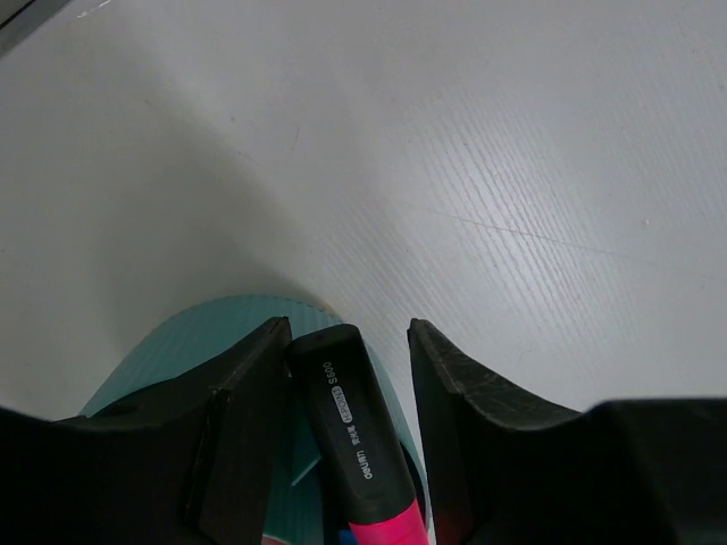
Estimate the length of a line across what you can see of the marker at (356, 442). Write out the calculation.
Physical size ≈ 2.4 cm
Edge pixels: (321, 455), (393, 430)
Size in pixels = √((393 - 321)² + (455 - 430)²) = 76 px
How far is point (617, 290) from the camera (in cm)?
26.1
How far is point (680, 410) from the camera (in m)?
0.034
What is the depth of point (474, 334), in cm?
25.9
